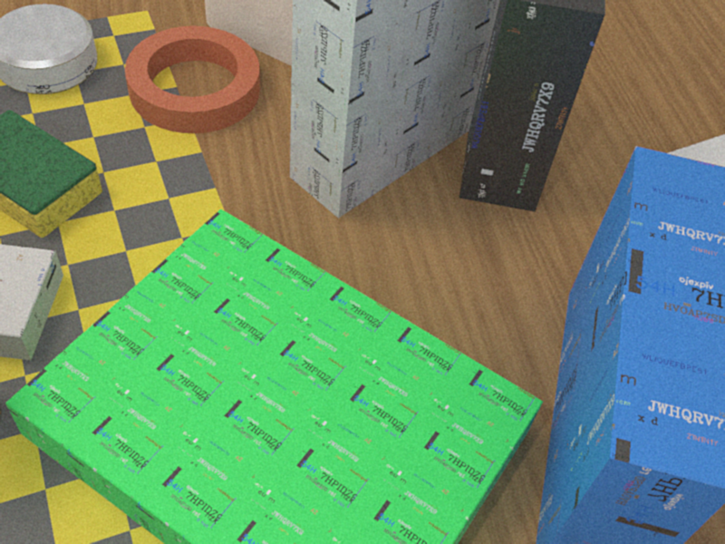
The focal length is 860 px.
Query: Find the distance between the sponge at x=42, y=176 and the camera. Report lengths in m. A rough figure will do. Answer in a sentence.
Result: The sponge at x=42, y=176 appears at a camera distance of 0.63 metres.
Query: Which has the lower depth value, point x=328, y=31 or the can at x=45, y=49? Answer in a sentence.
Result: Checking point x=328, y=31 against the can at x=45, y=49, the one with less depth is point x=328, y=31.
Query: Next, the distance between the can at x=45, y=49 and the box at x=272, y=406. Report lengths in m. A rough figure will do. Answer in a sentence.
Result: The actual distance between the can at x=45, y=49 and the box at x=272, y=406 is close to 0.39 metres.
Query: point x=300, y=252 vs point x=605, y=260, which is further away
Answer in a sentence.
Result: Of point x=300, y=252 and point x=605, y=260, the more distant from the viewpoint is point x=300, y=252.
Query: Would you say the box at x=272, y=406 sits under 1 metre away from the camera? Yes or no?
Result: yes
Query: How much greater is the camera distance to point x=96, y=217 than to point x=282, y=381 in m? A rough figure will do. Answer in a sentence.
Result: The distance from the camera to point x=96, y=217 exceeds that to point x=282, y=381 by 0.12 metres.
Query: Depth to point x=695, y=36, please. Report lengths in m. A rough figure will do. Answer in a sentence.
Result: The z-distance from the camera to point x=695, y=36 is 0.85 metres.
